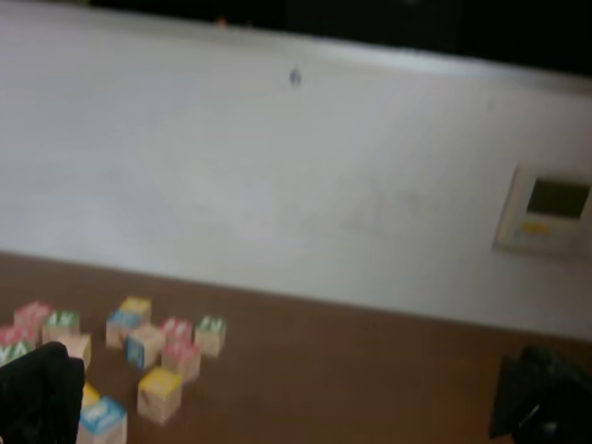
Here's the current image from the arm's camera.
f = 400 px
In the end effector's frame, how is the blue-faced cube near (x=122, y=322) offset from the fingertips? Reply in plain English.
Using the gripper's own axes, the move from the fingertips to the blue-faced cube near (x=122, y=322) is 17.1 cm left, 22.6 cm down and 29.7 cm forward.
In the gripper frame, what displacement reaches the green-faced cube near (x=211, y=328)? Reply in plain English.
It's 7.0 cm left, 24.1 cm down and 30.5 cm forward.
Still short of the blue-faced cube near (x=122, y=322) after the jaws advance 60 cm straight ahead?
No.
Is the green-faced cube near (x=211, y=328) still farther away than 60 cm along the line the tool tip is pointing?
No.
